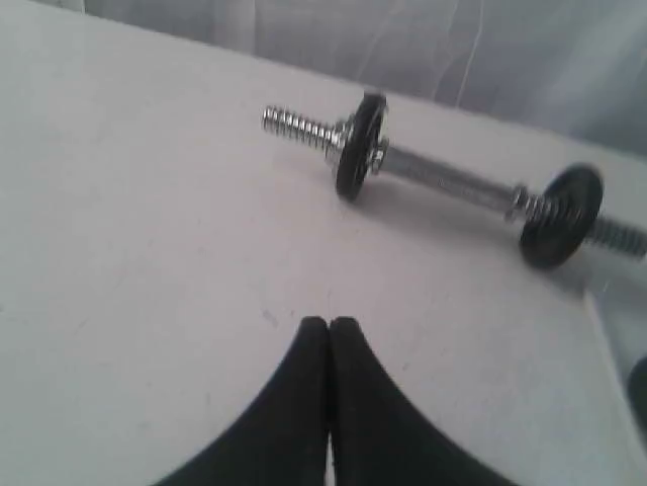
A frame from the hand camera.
So how far is the spot at pixel (x=221, y=331) from the dumbbell bar located at (x=445, y=181)?
Answer: about 8.7 inches
From where this photo was taken, how far away is the dumbbell bar located at (x=445, y=181)?
Answer: about 16.3 inches
Is it the spot at pixel (x=404, y=56) or the spot at pixel (x=483, y=228) that's farther from the camera?
Answer: the spot at pixel (x=404, y=56)
I'd like the distance from the camera to the spot at pixel (x=233, y=379).
Answer: about 11.0 inches
Has the spot at pixel (x=39, y=370) got more than 4 inches of space between it and the camera? (Y/N)
Answer: Y
I'd like the distance from the camera to the spot at pixel (x=108, y=326).
Answer: about 11.3 inches
